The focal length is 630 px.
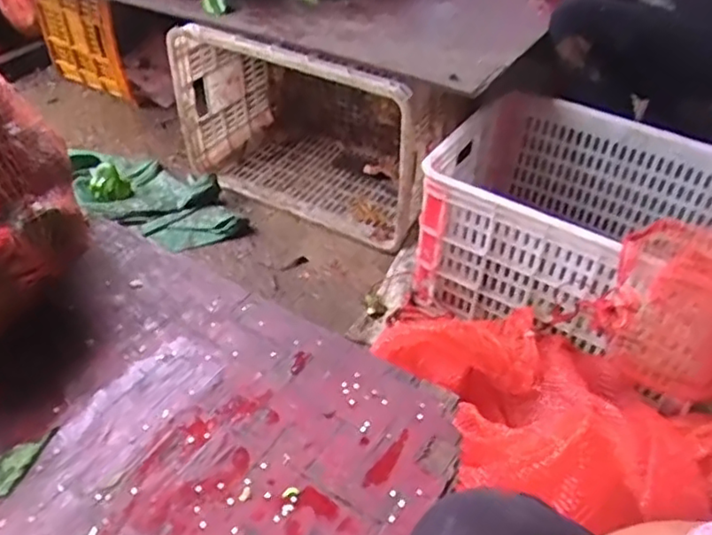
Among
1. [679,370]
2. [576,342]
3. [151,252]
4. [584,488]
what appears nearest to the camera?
[584,488]

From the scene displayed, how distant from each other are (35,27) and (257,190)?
80.8 centimetres

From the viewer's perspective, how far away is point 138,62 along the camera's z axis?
165.1 centimetres

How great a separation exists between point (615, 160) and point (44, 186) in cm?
96.7

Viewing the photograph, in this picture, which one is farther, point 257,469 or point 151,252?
point 151,252

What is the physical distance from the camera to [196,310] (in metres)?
0.65

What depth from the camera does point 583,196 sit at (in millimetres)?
1238

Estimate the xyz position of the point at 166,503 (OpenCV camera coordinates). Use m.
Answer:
(-0.150, 0.187, 0.500)

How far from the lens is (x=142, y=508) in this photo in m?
0.49

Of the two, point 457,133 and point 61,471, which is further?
point 457,133

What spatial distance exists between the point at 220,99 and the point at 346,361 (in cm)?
92.9

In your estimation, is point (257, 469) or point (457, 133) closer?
point (257, 469)

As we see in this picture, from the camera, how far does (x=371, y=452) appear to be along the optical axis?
53.6 centimetres

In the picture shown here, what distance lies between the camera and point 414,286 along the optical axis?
112.9cm

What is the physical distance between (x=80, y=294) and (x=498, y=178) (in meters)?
0.90

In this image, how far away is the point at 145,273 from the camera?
2.265 ft

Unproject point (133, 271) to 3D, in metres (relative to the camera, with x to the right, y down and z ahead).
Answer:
(-0.244, 0.004, 0.693)

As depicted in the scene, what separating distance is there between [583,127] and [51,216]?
927mm

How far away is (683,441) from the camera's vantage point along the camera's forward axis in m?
0.81

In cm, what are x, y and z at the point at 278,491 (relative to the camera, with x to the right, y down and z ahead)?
(-6.2, 18.0, 50.9)

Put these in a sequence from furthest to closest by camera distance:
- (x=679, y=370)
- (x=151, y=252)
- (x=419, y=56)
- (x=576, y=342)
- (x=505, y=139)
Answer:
(x=505, y=139)
(x=419, y=56)
(x=576, y=342)
(x=679, y=370)
(x=151, y=252)

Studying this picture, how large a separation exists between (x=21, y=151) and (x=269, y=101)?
3.156ft

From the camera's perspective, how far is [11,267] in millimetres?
557
